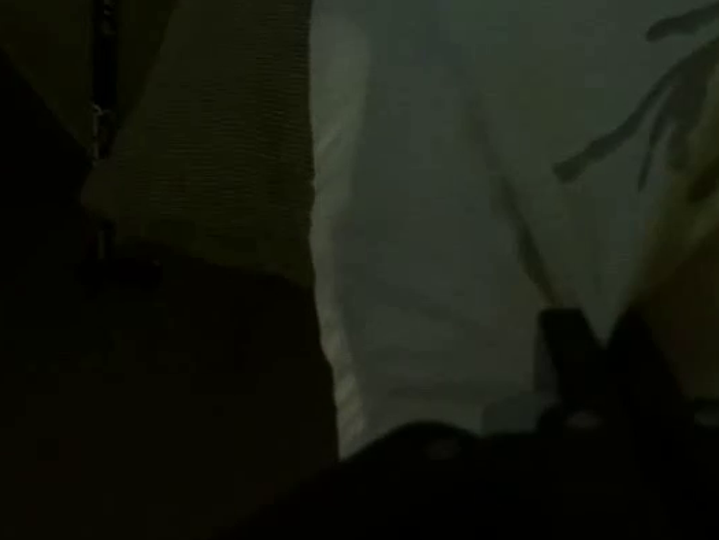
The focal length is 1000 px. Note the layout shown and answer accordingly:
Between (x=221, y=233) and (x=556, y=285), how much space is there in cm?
90.2

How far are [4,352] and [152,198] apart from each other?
1.397 ft

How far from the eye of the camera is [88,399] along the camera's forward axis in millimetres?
1330

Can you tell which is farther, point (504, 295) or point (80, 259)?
point (80, 259)

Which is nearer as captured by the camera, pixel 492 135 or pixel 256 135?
pixel 492 135

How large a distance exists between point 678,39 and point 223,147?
0.88m

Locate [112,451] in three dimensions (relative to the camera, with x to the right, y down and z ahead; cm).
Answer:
(-30.7, 22.7, 127.8)

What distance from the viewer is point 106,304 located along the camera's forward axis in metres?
1.39

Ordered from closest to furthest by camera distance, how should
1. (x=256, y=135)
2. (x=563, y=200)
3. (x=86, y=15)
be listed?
(x=563, y=200) → (x=256, y=135) → (x=86, y=15)

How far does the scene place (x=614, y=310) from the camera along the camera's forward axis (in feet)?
0.52

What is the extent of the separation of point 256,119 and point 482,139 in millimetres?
849

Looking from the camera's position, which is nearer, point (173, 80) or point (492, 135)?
point (492, 135)

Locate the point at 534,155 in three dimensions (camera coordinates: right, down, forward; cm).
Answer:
(3.1, -2.0, 17.5)

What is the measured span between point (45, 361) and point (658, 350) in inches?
51.29

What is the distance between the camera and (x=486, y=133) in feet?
0.58

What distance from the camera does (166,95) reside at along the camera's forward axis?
1112 millimetres

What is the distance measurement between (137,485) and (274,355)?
0.23 meters

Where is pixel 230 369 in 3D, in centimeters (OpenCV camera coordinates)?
(-16.8, 13.1, 133.5)

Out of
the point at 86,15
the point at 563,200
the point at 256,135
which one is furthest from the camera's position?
the point at 86,15

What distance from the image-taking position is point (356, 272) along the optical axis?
180mm

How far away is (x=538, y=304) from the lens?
0.551 feet

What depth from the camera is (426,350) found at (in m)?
0.17

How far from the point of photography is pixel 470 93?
181mm
